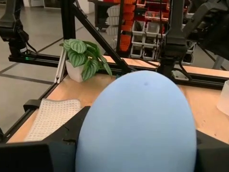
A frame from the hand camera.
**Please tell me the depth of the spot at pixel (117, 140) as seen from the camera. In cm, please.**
I'd estimate 5.8 centimeters.

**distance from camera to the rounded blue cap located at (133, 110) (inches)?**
It's 2.4 inches away.

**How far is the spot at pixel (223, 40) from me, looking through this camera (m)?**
0.231 meters, roughly.

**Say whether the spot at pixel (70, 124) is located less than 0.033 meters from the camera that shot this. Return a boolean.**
false

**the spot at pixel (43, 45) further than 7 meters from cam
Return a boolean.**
false

